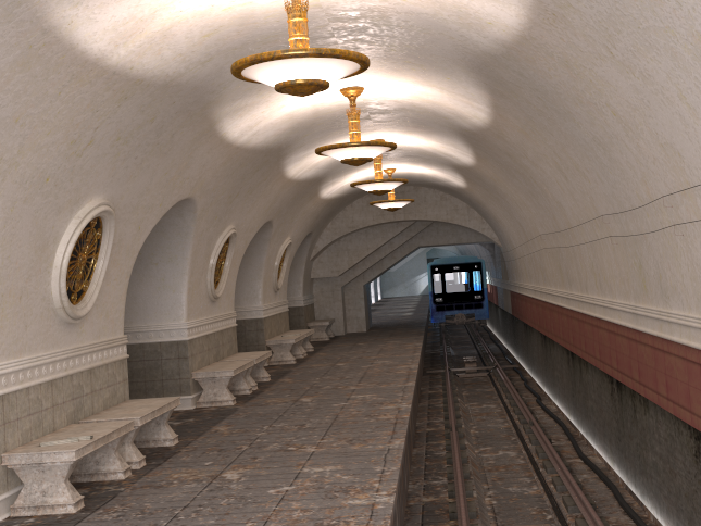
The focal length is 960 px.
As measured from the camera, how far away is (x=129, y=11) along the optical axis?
686 centimetres

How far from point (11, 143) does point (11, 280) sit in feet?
4.65

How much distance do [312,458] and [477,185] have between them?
37.0 ft

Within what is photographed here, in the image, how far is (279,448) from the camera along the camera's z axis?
1008cm

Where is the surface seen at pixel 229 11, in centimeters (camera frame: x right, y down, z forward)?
(-97, -203, 773)

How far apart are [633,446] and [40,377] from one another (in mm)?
6520

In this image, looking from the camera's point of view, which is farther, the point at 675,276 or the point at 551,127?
the point at 551,127

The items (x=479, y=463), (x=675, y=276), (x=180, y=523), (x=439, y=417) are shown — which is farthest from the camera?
(x=439, y=417)

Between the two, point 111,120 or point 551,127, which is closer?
point 111,120

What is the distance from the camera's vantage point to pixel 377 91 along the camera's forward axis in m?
12.0

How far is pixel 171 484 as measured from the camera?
8690mm

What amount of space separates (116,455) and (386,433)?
114 inches

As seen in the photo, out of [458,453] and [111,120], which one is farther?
[458,453]

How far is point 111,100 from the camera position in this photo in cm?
811

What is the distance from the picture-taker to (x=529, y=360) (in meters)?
23.4

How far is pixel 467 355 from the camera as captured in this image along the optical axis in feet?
101

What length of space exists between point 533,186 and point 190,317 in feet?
17.4

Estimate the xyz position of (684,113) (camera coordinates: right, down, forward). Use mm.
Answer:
(2092, -936, 5940)

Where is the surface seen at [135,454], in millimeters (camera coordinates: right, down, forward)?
(-2096, 1868, 9574)

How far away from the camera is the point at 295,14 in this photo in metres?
6.89

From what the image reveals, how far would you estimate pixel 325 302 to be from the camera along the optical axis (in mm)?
27906

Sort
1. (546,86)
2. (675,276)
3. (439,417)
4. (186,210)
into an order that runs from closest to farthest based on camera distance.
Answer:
1. (675,276)
2. (546,86)
3. (186,210)
4. (439,417)

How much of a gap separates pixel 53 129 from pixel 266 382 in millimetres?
9597
